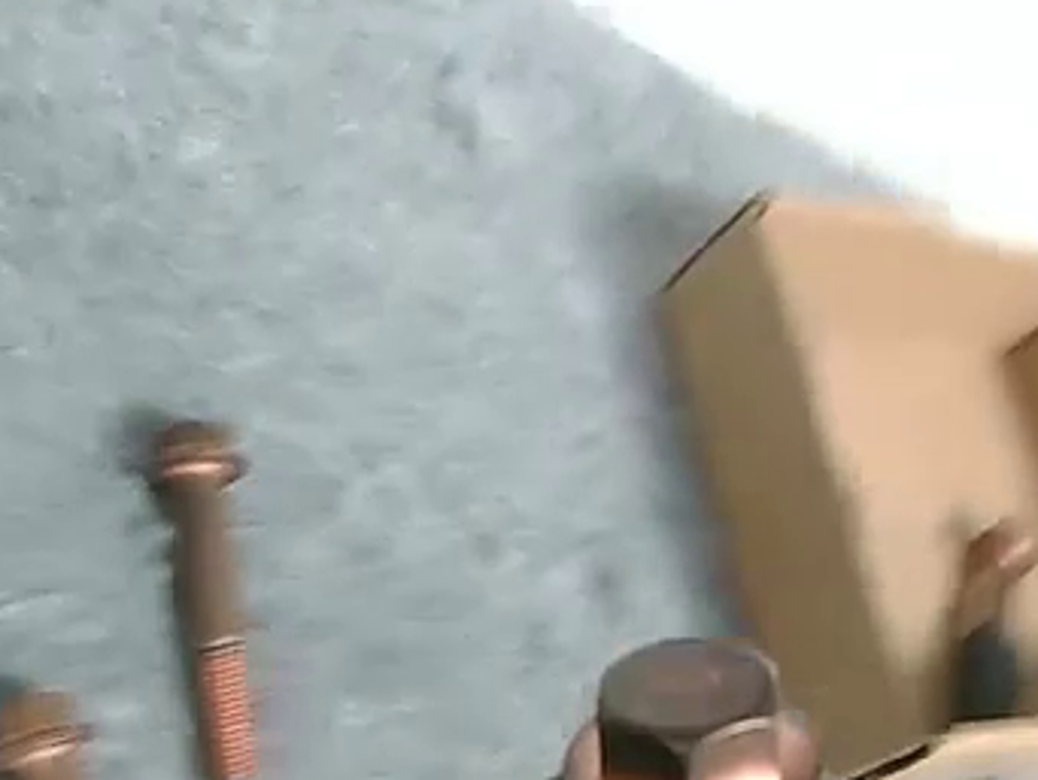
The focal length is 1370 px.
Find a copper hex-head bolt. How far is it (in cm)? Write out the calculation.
Position in the image: (198, 459)
Endpoints: (195, 422), (207, 768)
Size in the image = sqrt((207 - 195)**2 + (768 - 422)**2) = 346 px
True size ~ 7.4 cm
Distance = focal length * true size / size in the image = 1370 * 7.4 / 346 = 29.3 cm
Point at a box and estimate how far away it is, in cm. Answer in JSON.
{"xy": [899, 383], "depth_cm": 48.2}
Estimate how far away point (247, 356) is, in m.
0.321
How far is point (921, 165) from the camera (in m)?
0.511
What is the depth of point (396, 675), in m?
0.308
